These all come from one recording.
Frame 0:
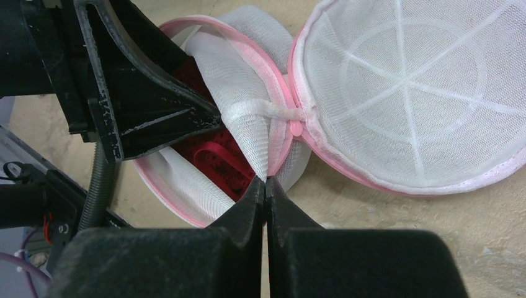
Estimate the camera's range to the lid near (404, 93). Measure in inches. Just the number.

7.4

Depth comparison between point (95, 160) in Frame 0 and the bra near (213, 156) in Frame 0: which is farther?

point (95, 160) in Frame 0

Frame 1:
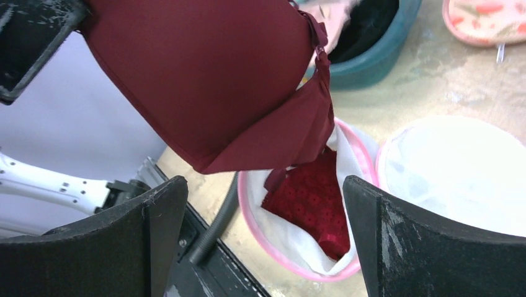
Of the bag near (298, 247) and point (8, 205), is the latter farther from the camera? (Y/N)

Y

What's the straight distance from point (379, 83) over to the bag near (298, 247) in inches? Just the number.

11.5

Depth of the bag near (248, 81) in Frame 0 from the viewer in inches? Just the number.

6.4

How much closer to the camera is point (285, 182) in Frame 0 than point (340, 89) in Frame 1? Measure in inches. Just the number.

11.6

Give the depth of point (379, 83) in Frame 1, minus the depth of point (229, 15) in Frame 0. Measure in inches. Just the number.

9.0

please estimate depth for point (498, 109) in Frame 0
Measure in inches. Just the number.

6.4

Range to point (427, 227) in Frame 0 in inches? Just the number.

6.9

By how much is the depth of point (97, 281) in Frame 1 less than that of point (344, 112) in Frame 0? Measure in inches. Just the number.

4.2

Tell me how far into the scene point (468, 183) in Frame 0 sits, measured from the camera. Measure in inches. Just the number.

6.2

